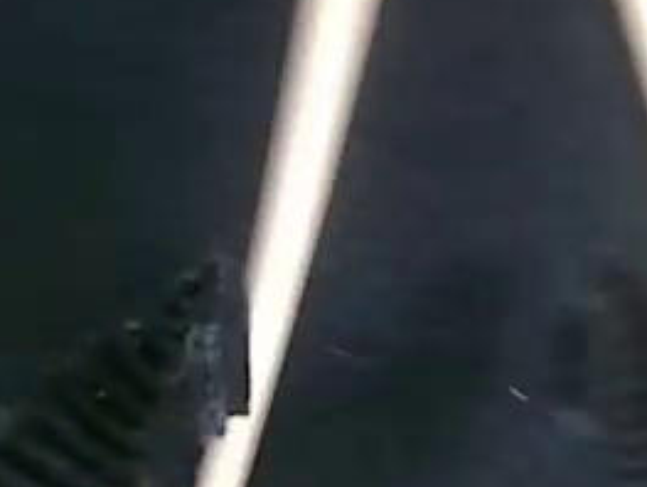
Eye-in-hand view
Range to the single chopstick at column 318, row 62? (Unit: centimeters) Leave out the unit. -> 13.0
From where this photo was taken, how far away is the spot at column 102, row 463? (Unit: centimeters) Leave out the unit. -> 10.2
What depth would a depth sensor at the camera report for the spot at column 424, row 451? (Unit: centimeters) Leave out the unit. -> 15.9
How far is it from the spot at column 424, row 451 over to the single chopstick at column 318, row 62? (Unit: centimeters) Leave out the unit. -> 6.0
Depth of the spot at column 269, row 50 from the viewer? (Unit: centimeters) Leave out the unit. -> 13.0
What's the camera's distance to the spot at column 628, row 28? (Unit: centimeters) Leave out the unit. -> 12.5
